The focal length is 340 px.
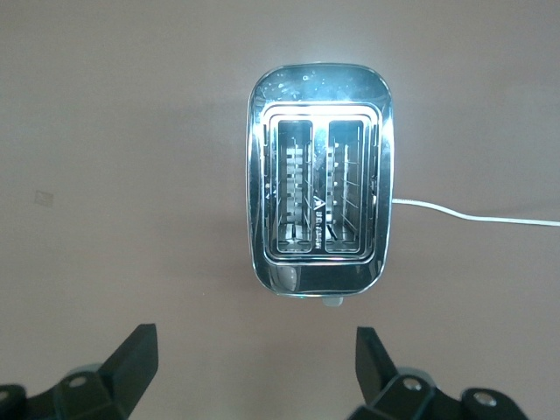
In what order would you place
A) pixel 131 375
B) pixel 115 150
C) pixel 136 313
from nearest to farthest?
pixel 131 375, pixel 115 150, pixel 136 313

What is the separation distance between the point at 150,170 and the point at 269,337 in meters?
0.343

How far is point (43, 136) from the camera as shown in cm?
53.3

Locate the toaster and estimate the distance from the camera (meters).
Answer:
(318, 210), 0.370 meters

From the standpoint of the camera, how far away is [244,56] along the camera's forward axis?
1.678 ft

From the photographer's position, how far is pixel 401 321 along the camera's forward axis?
574 mm

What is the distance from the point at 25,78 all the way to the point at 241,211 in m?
0.391

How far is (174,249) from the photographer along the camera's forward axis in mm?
559

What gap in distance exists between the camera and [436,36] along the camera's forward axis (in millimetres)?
503

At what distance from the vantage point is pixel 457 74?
51.1cm

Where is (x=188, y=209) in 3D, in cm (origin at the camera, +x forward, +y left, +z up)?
(54.9, 15.2, 0.3)

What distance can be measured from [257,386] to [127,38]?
2.001 feet

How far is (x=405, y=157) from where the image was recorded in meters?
0.531

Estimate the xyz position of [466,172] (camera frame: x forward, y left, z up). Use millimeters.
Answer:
(533, -292, 61)

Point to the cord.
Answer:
[512,220]

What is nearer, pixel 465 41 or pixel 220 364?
pixel 465 41

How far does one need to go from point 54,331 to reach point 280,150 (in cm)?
52.6

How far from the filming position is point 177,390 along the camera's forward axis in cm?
60.0

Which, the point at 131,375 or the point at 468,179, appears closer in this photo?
the point at 131,375
